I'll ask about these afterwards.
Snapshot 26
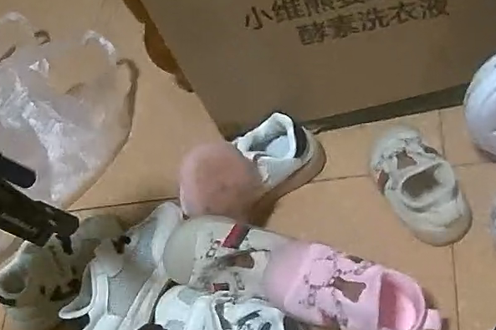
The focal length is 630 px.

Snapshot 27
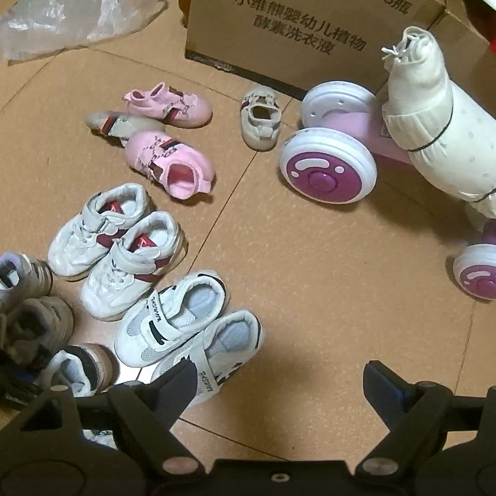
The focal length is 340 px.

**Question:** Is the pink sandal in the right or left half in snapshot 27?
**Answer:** Left.

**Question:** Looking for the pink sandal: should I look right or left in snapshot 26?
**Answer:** Right.

